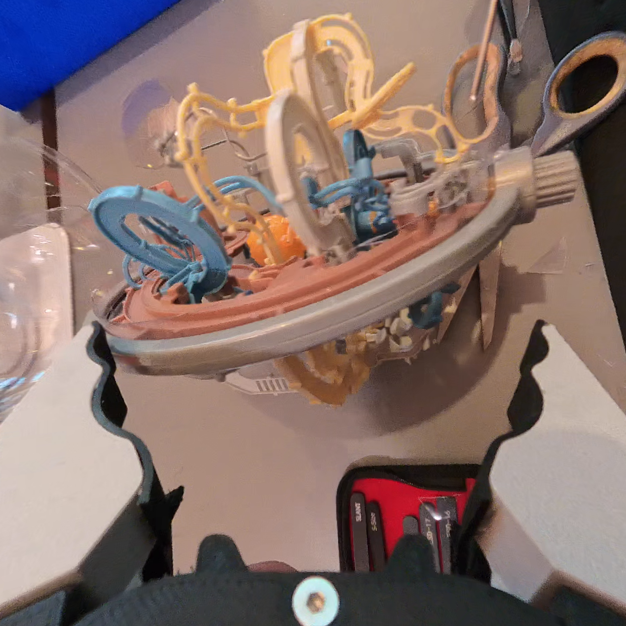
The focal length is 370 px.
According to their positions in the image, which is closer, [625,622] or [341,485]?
[625,622]

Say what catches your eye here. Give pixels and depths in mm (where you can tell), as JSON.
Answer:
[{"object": "grey table", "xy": [259, 453], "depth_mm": 279}, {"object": "red tool case", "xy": [398, 511], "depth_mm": 233}, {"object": "ball-shaped maze toy", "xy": [307, 246]}]

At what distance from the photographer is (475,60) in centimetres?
27.9

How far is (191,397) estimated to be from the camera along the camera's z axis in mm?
306

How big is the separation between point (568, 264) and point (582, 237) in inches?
0.73

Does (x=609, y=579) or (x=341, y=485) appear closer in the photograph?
(x=609, y=579)

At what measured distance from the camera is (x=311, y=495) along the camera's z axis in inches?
10.25

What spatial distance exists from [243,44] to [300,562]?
42.7 cm

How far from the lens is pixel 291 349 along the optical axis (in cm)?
11.7

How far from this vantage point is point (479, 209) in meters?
0.14

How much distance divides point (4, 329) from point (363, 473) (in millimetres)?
387

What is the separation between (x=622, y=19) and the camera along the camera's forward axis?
233 mm

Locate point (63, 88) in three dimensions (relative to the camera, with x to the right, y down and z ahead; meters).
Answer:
(-0.262, -0.231, 0.420)

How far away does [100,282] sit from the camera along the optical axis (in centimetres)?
35.9

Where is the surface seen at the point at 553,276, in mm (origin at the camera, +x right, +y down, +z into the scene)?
(153, -21, 238)

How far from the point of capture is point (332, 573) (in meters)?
0.05

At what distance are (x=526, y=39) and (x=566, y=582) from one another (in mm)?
332
